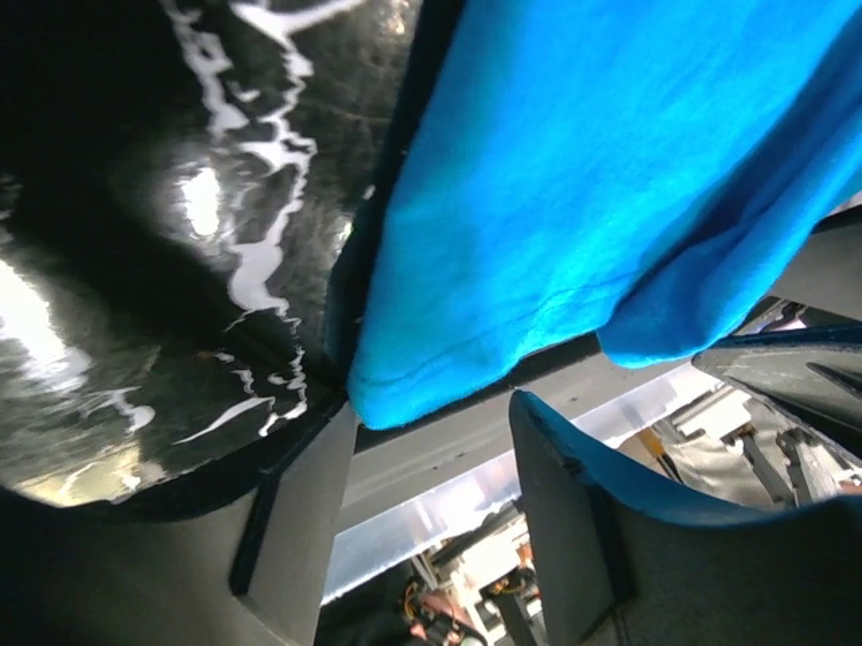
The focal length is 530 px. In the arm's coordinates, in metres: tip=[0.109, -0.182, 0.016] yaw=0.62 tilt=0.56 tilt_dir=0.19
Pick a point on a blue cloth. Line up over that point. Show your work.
Blue cloth: pixel (624, 164)
Where the gripper would land: (426, 395)
Offset right in the picture: about 0.047 m
Offset up in the picture: about 0.065 m
Picture right, in the arm's axes = (cos(yaw), sin(yaw)) = (cos(0.62), sin(0.62)) = (0.814, 0.581)
Picture up, in the arm's axes = (-sin(yaw), cos(yaw)) = (-0.581, 0.814)
Move = offset right * picture right + offset up * picture up = 0.047 * (0.814, 0.581) + 0.065 * (-0.581, 0.814) = (0.000, 0.080) m
New position = tip + move = (0.109, -0.182) + (0.000, 0.080) = (0.109, -0.102) m
Length of the move = sqrt(0.000^2 + 0.080^2) = 0.080 m
Lined up before moving (within 0.02 m)? 0.080 >= 0.02, so no
